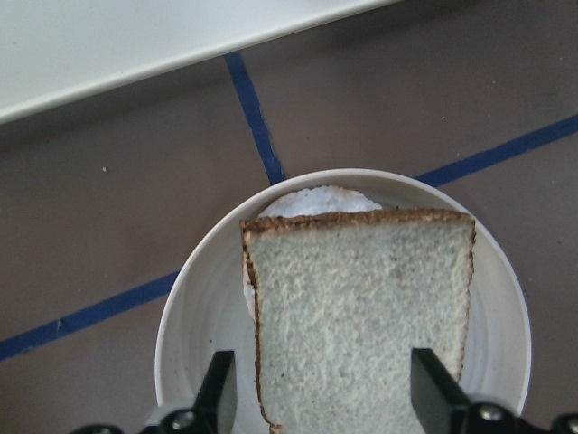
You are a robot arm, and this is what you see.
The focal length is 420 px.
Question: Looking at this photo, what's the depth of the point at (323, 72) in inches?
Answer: The range from the camera to the point at (323, 72) is 9.3 inches.

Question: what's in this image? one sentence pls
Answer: A slice of bread sits on a round white plate, with something white poking out from under it, and two dark gripper fingers come in from the bottom edge.

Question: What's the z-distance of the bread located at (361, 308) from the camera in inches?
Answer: The camera sees the bread located at (361, 308) at a depth of 7.7 inches.

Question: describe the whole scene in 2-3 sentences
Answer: A round white dish on a brownish-grey surface marked with blue lines holds a square slice of bread with a browned crust, and something white sticks out from beneath the slice. A smooth white object with a straight edge cuts across the top left. Two dark gripper fingers, out of focus, are at the bottom over the dish.

